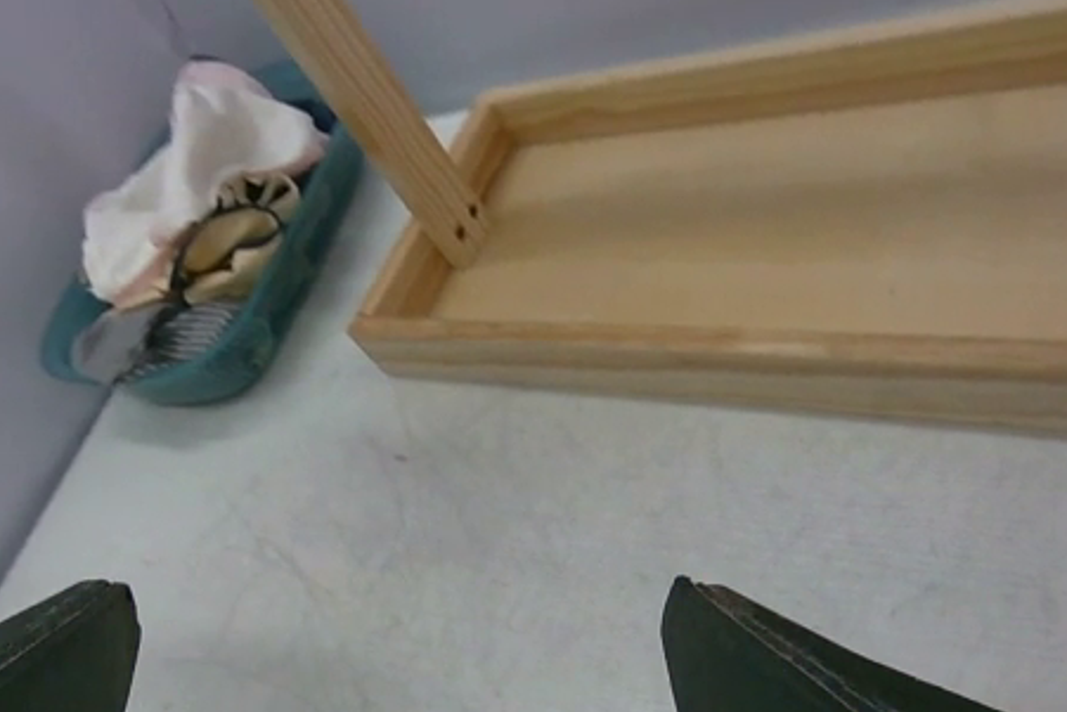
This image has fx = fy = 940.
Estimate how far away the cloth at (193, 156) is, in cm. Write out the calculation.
Actual size ≈ 20.6 cm
Edges: (85, 237), (272, 99)
Size in pixels = √((272 − 85)² + (237 − 99)²) = 232 px
Distance = focal length × actual size ÷ size in pixels = 940 × 20.6 ÷ 232 = 83.5 cm
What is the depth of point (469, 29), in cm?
79.1
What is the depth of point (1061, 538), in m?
0.387
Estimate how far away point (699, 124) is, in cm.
63.1
